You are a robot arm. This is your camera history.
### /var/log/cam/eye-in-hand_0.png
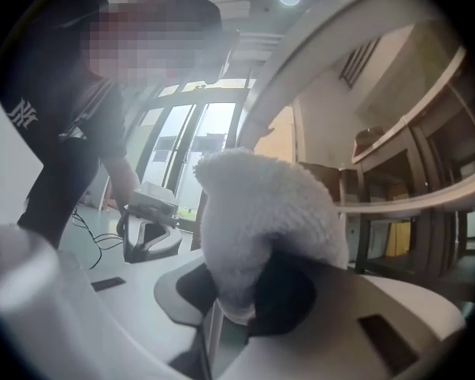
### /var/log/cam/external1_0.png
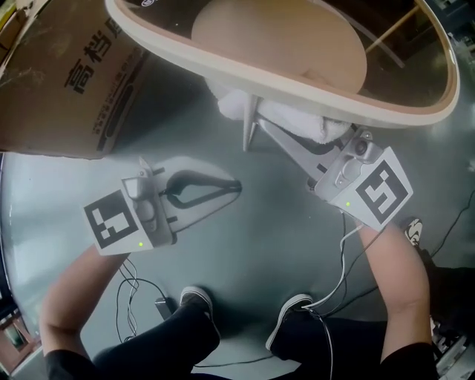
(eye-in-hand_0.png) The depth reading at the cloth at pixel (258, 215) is 6.8 centimetres.
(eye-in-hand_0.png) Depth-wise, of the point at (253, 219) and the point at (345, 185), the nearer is the point at (253, 219).
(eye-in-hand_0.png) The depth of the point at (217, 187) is 7.2 centimetres.
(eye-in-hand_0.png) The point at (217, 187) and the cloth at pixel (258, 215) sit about 2.9 centimetres from each other.
